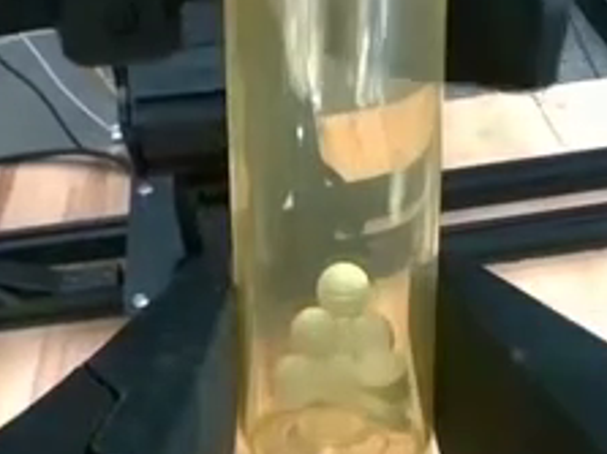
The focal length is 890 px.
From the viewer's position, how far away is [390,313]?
3.87 inches

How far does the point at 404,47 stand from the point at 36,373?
17.76 inches

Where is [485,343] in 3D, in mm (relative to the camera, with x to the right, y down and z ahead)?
(16, 10, 83)

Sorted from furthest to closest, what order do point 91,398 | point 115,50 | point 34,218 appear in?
point 34,218 > point 115,50 > point 91,398

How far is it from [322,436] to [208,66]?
14.74 inches

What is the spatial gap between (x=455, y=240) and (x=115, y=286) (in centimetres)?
20.6

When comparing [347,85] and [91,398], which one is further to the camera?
[347,85]

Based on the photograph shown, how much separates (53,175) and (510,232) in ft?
1.07

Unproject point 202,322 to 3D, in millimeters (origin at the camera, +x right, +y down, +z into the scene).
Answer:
(-9, 9, 83)

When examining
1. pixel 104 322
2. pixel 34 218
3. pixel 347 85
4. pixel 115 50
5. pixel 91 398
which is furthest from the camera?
pixel 34 218

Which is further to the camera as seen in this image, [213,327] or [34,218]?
[34,218]

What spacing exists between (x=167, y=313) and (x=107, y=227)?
1.629 ft

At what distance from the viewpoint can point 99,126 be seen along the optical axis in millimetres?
705

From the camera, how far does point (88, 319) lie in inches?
20.89

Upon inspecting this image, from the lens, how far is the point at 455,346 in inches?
3.60

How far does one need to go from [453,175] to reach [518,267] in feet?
0.26

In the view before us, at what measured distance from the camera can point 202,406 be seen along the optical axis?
7.4 centimetres

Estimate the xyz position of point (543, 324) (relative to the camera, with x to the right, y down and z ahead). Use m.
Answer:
(0.022, 0.009, 0.085)

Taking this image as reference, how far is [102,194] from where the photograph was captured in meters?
0.62

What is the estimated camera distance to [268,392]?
0.330ft

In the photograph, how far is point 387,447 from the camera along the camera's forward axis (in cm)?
10.0

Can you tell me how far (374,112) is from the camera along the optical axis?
9.3cm

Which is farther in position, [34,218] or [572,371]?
[34,218]
